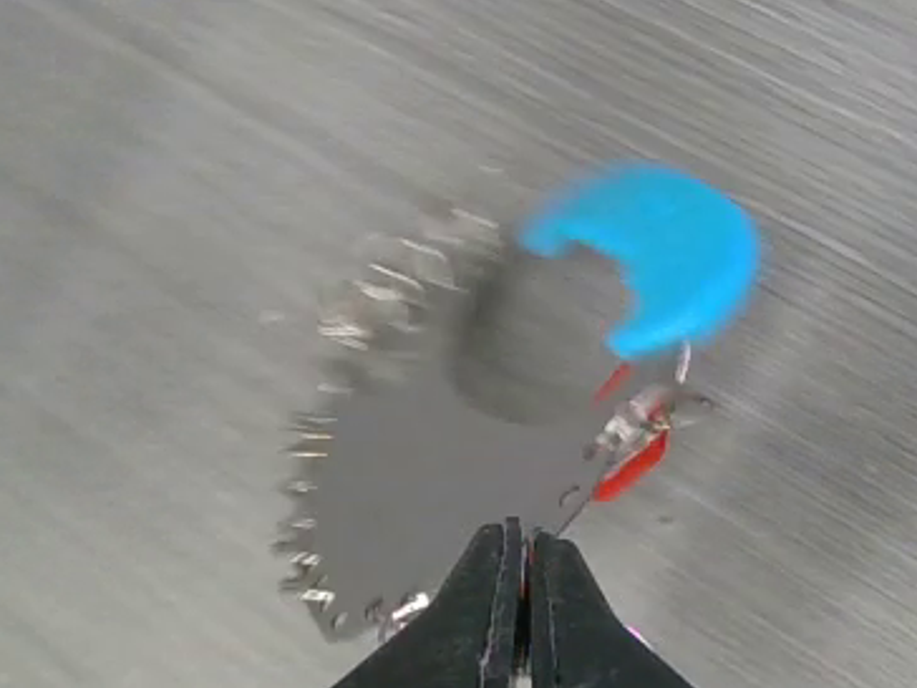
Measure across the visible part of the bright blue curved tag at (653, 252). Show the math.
Real span ≈ 6.0 cm
Endpoints: (591, 180), (719, 329)
Span in pixels = √((719 - 591)² + (329 - 180)²) = 196 px
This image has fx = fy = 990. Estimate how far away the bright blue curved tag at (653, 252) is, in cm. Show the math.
Depth = focal length × real span / span in pixels = 990 × 6.0 / 196 = 30.3 cm
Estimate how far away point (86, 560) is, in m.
0.332
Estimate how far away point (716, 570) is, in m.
0.287
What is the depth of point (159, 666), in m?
0.324
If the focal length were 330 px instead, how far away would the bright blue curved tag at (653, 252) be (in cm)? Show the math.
Depth = focal length × real span / span in pixels = 330 × 6.0 / 196 = 10.1 cm
